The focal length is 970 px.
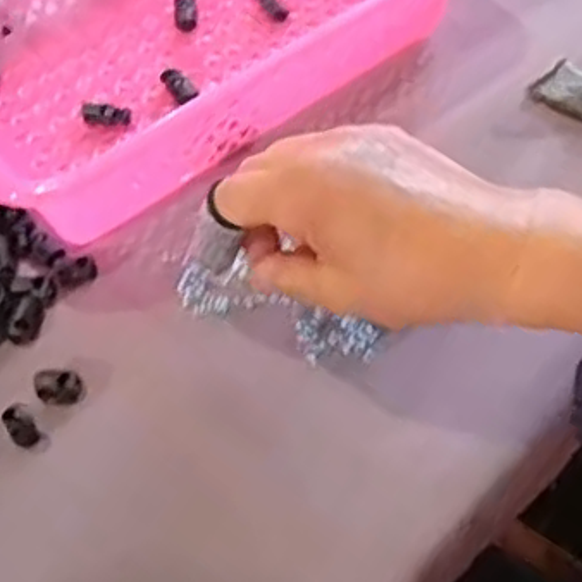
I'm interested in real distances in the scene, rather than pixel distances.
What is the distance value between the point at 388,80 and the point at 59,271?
0.21 meters

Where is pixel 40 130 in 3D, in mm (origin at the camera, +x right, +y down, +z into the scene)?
(-141, -90, 535)

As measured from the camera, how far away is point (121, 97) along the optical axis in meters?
0.55

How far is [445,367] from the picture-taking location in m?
0.43

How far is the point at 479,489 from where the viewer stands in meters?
0.41

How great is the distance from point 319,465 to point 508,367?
0.09 meters

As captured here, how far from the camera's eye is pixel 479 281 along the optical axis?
1.185 feet

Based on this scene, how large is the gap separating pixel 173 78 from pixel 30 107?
0.08 m

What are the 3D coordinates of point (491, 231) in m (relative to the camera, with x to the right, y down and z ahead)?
(0.073, -0.022, 0.355)

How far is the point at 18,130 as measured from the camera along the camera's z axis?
53.7 centimetres

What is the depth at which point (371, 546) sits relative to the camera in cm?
41.1

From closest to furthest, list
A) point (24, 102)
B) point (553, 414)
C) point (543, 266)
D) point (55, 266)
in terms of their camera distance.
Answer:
1. point (543, 266)
2. point (553, 414)
3. point (55, 266)
4. point (24, 102)

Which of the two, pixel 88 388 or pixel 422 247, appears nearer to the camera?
pixel 422 247

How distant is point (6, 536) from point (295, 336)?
0.493 ft

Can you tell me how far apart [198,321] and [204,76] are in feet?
0.56

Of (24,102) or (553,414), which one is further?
(24,102)

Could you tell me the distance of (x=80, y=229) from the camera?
48.0cm

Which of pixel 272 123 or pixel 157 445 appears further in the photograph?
pixel 272 123

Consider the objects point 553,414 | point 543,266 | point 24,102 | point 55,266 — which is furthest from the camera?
point 24,102

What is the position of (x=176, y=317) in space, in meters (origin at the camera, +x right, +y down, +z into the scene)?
(-0.054, 0.012, 0.462)

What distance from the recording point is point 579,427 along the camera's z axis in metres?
0.41

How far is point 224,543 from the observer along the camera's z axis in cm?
41.2

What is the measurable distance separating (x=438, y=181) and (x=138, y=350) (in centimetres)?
16.5
